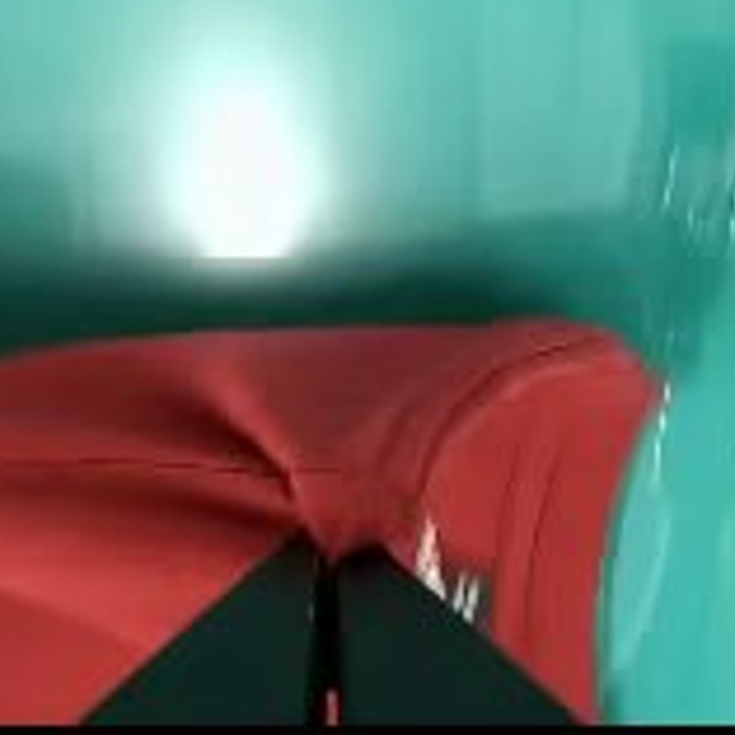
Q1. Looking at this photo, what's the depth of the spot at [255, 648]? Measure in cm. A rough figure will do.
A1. 12

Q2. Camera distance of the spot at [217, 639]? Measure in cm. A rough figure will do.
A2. 12

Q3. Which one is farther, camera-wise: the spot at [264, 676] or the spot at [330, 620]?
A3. spot at [330, 620]

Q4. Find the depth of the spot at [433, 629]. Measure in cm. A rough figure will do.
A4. 12

